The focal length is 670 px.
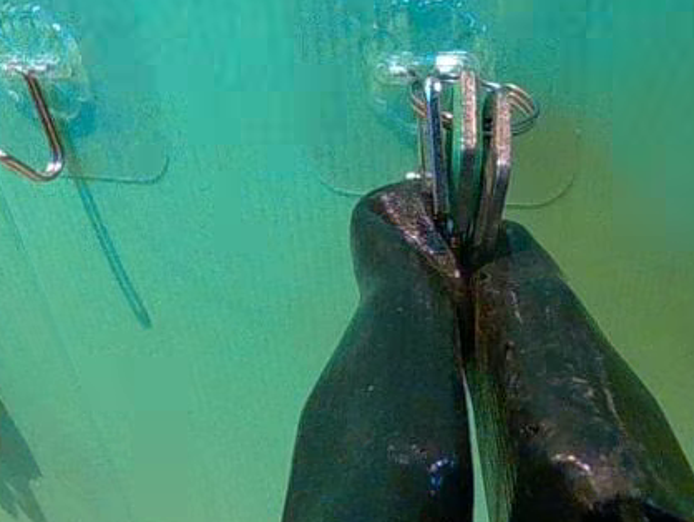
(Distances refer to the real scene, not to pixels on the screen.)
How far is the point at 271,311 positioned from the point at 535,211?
7.5 centimetres

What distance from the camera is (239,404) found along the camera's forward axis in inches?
7.87

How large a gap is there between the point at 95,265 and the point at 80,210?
0.058ft

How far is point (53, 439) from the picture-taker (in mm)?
250

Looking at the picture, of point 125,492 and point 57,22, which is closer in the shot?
point 57,22

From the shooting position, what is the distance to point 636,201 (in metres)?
0.122

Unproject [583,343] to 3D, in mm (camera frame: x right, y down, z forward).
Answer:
(25, 9, 69)

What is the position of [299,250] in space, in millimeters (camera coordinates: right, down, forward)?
(-11, -3, 159)

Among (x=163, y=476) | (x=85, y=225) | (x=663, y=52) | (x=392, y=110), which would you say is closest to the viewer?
(x=663, y=52)

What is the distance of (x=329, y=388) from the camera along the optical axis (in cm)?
7.0

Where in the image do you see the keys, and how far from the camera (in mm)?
[464,152], 92 mm

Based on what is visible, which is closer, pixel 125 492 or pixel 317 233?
pixel 317 233

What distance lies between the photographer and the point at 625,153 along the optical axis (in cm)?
11.8

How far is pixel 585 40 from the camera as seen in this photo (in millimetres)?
110

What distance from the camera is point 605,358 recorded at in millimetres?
68

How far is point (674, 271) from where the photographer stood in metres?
0.128

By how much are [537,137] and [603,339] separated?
0.200ft

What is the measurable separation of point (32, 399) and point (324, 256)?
0.141 meters
